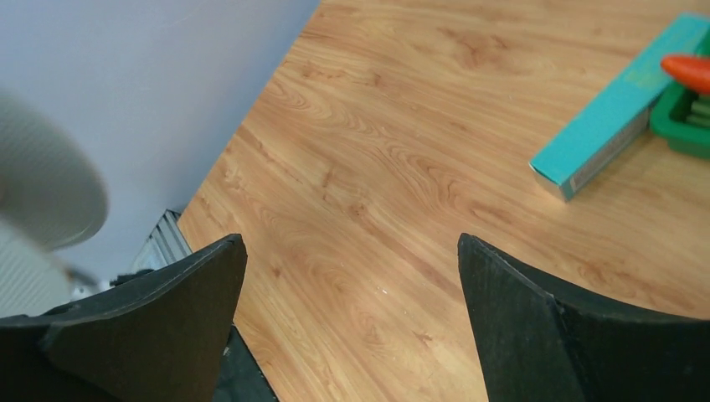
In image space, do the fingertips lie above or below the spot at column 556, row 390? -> Above
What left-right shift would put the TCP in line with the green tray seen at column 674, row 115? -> Right by 27.5 centimetres
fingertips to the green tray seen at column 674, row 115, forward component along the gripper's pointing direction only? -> 16.3 centimetres
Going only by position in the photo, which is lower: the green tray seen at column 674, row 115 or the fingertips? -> The fingertips
